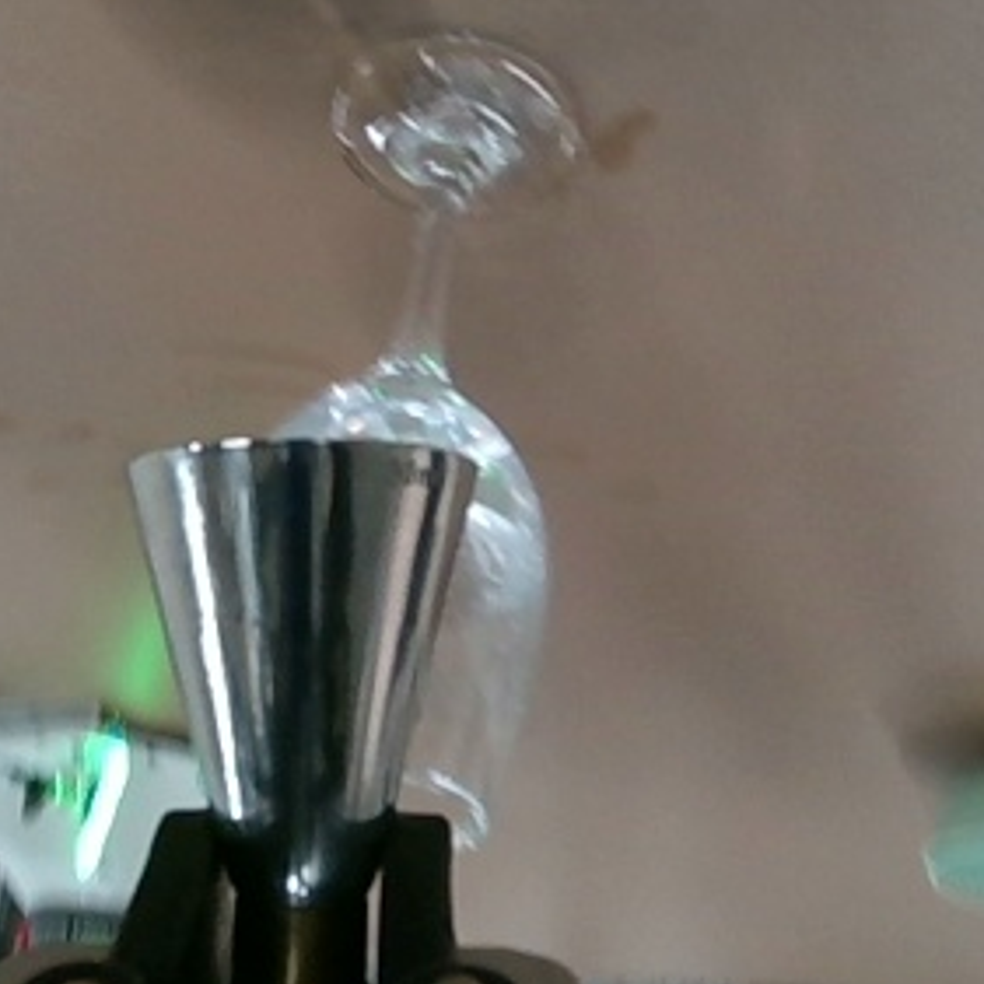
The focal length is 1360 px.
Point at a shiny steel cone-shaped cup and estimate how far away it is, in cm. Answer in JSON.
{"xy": [299, 555], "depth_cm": 14.2}
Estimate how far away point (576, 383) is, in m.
0.487
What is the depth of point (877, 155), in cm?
37.1
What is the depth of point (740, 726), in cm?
74.3
